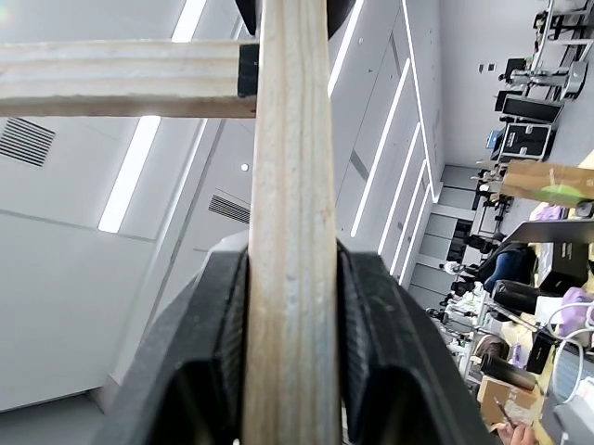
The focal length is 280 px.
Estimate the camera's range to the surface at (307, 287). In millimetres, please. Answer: From the lens, the surface at (307, 287) is about 71 mm away.
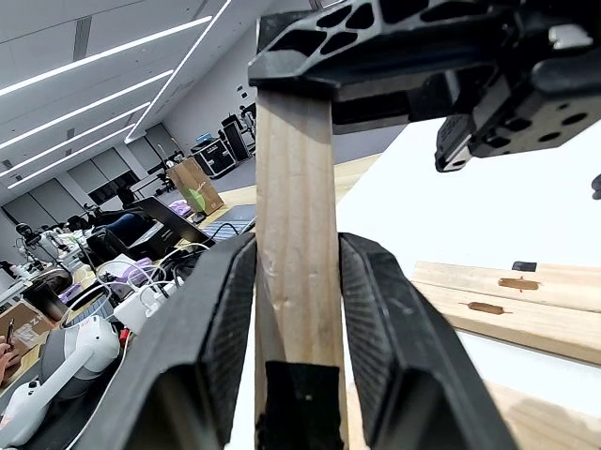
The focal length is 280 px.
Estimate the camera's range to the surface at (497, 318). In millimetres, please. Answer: From the lens, the surface at (497, 318) is about 268 mm away.
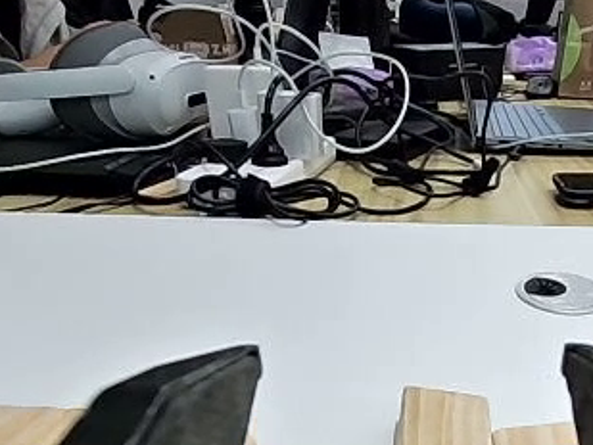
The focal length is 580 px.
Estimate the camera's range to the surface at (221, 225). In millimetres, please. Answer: From the lens, the surface at (221, 225) is about 491 mm away.
